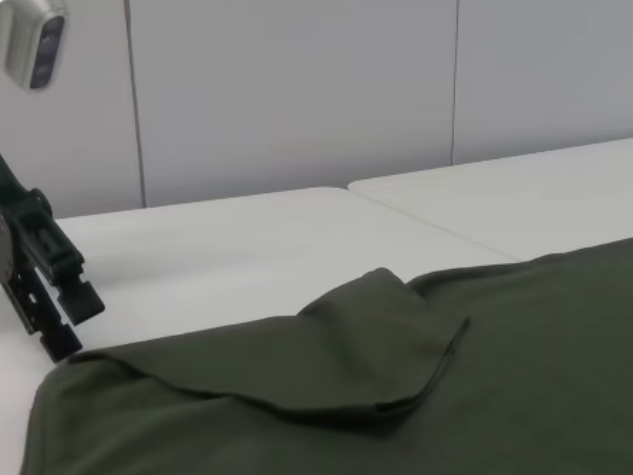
> Estimate the camera's range to the spot at pixel column 215, row 339. I need it in millimetres.
548 millimeters
> Judging from the image, how far is the shirt at column 544, row 398 from the spot at pixel column 376, row 326 in millimetres?
130 millimeters
> Calculate the distance from the spot at pixel column 169, row 303 to the spot at pixel column 595, row 66. I need it in millimetres.
766 millimeters
> What distance separates the shirt at column 544, row 398 from the camera in millimetres?
465 millimeters
> the spot at pixel column 169, row 303 further than 1000 millimeters from cam
Answer yes or no.
No
> Of the spot at pixel column 376, row 326 and the spot at pixel column 595, row 47, is the latter farther from the camera? Answer yes or no.
Yes
> How far back from the lens is the spot at pixel column 103, row 57 in millimetres?
878 millimeters
> Which one is more distant from the lens: the spot at pixel column 595, row 66 or the spot at pixel column 121, row 393?
The spot at pixel column 595, row 66
